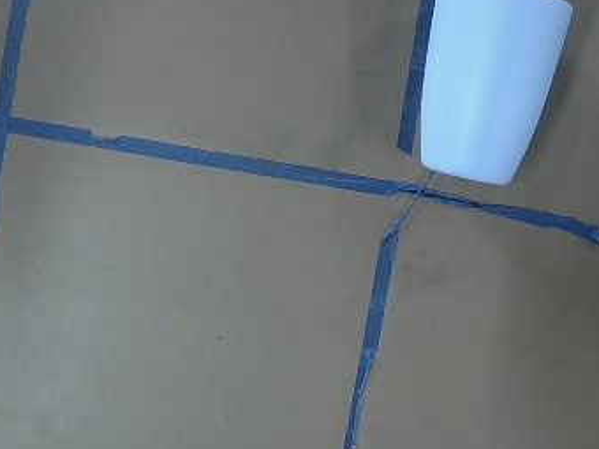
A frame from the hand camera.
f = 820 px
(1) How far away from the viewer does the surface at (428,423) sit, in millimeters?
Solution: 512 millimeters
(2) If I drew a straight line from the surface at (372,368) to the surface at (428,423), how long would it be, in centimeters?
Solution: 5 centimeters
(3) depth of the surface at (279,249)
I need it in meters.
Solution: 0.51 meters
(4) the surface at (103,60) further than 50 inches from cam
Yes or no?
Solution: no
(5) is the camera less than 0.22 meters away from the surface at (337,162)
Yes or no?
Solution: no
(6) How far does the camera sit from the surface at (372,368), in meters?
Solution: 0.51 meters
